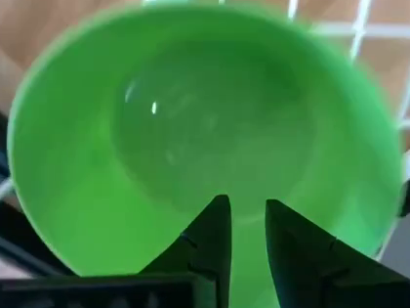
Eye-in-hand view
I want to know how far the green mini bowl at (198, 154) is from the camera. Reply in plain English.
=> The camera is separated from the green mini bowl at (198, 154) by 14.6 cm.
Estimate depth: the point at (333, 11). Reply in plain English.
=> The scene depth at the point at (333, 11) is 11.4 cm.
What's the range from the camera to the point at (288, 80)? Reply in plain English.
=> The distance from the camera to the point at (288, 80) is 12.2 cm.
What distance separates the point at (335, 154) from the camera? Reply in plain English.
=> In camera coordinates, the point at (335, 154) has a depth of 12.5 cm.
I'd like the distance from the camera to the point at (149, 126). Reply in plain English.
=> As far as I can tell, the point at (149, 126) is 14.2 cm from the camera.
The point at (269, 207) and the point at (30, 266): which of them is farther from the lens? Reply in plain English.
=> Comparing how far the point at (269, 207) and the point at (30, 266) are from the camera, the farther is the point at (30, 266).
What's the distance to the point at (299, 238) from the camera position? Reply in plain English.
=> The point at (299, 238) appears at a camera distance of 7.4 cm.
